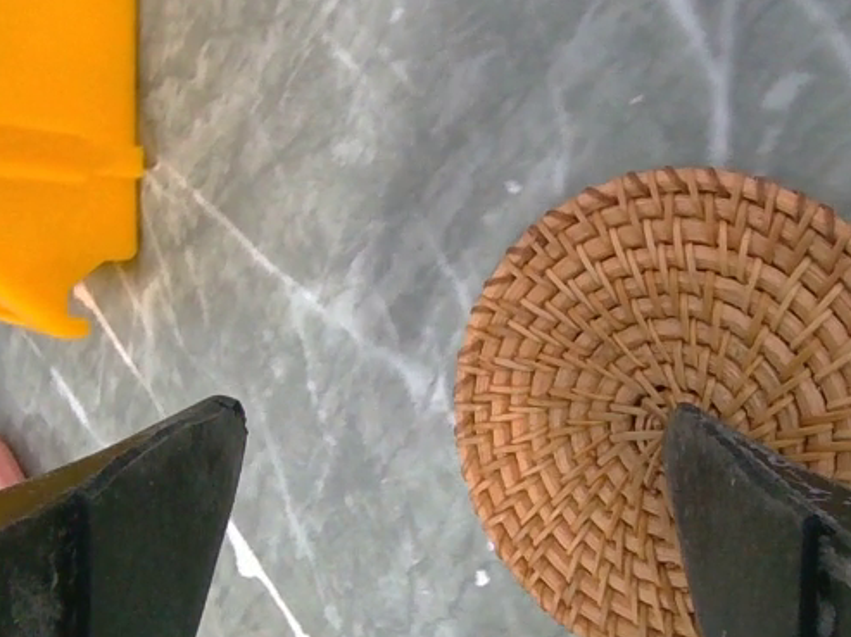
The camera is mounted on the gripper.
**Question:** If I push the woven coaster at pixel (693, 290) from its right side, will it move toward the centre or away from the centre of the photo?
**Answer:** Toward the centre

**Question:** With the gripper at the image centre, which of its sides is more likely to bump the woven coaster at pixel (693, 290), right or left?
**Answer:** Right

